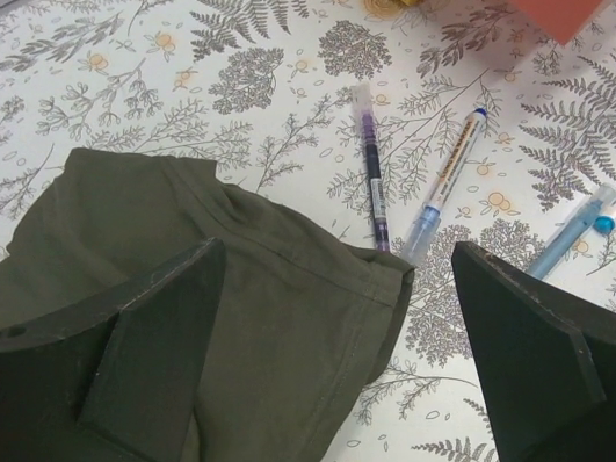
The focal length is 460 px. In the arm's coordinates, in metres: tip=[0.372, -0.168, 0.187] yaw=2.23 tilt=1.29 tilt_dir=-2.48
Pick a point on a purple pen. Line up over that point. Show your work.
Purple pen: at (363, 98)
Where the gripper would land: (339, 312)
Error right in the picture ~ 0.017 m
Error up in the picture ~ 0.167 m
Picture right, in the arm's axes = (cos(yaw), sin(yaw)) = (cos(2.23), sin(2.23)) = (-0.612, 0.790)
Picture up, in the arm's axes = (-sin(yaw), cos(yaw)) = (-0.790, -0.612)
Move = error right * picture right + error up * picture up = 0.017 * (-0.612, 0.790) + 0.167 * (-0.790, -0.612) = (-0.142, -0.089) m
Target = tip + move = (0.372, -0.168) + (-0.142, -0.089) = (0.230, -0.257) m
Length of the move = sqrt((-0.142)**2 + (-0.089)**2) = 0.168 m
Lined up before moving (within 0.02 m)? 0.168 >= 0.02, so no
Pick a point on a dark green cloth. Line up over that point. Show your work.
Dark green cloth: at (311, 312)
Where the gripper would land: (339, 312)
Error right in the picture ~ -0.017 m
Error up in the picture ~ 0.001 m
Picture right, in the arm's axes = (cos(yaw), sin(yaw)) = (cos(2.23), sin(2.23)) = (-0.612, 0.790)
Picture up, in the arm's axes = (-sin(yaw), cos(yaw)) = (-0.790, -0.612)
Move = error right * picture right + error up * picture up = -0.017 * (-0.612, 0.790) + 0.001 * (-0.790, -0.612) = (0.010, -0.014) m
Target = tip + move = (0.372, -0.168) + (0.010, -0.014) = (0.382, -0.182) m
Length of the move = sqrt(0.010**2 + (-0.014)**2) = 0.017 m
Lined up before moving (within 0.02 m)? 0.017 < 0.02, so yes
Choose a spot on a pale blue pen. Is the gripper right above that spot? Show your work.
Pale blue pen: at (587, 214)
Where the gripper would land: (339, 312)
Error right in the picture ~ 0.171 m
Error up in the picture ~ 0.071 m
Picture right, in the arm's axes = (cos(yaw), sin(yaw)) = (cos(2.23), sin(2.23)) = (-0.612, 0.790)
Picture up, in the arm's axes = (-sin(yaw), cos(yaw)) = (-0.790, -0.612)
Move = error right * picture right + error up * picture up = 0.171 * (-0.612, 0.790) + 0.071 * (-0.790, -0.612) = (-0.161, 0.092) m
Target = tip + move = (0.372, -0.168) + (-0.161, 0.092) = (0.211, -0.076) m
Length of the move = sqrt((-0.161)**2 + 0.092**2) = 0.185 m
Lined up (within 0.02 m)? 0.185 >= 0.02, so no
